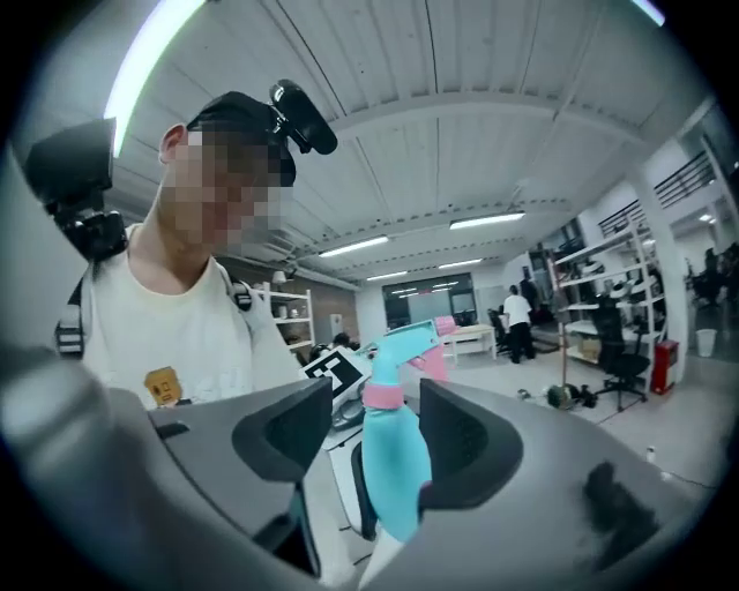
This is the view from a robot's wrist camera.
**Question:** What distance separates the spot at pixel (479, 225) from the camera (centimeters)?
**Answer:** ~323.1 cm

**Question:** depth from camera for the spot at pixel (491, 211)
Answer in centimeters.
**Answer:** ~255.5 cm

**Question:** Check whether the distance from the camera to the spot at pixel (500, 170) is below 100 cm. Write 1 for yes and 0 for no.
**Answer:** 0

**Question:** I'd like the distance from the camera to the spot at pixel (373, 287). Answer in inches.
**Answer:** ~236.9 in

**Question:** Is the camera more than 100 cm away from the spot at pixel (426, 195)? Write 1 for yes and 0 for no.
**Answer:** 1

